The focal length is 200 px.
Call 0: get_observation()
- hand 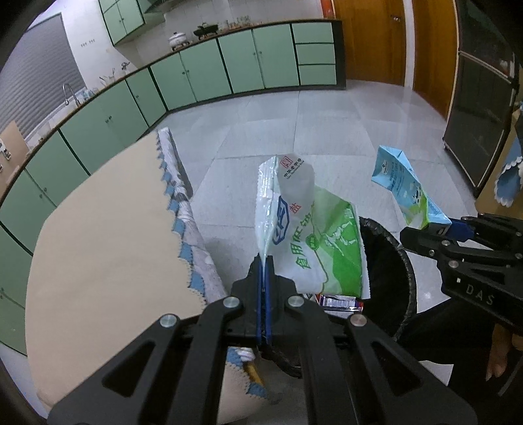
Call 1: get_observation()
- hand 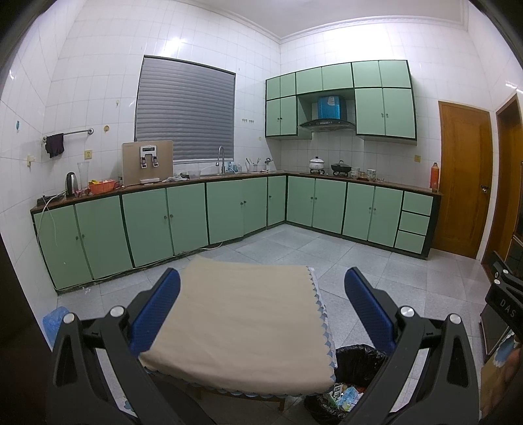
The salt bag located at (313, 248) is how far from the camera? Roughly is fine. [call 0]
0.2 meters
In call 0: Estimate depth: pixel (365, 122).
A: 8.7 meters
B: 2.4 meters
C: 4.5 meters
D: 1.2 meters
D
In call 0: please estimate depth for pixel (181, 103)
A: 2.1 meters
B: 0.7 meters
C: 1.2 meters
A
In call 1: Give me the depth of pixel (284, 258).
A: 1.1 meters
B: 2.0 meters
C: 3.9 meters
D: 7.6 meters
B
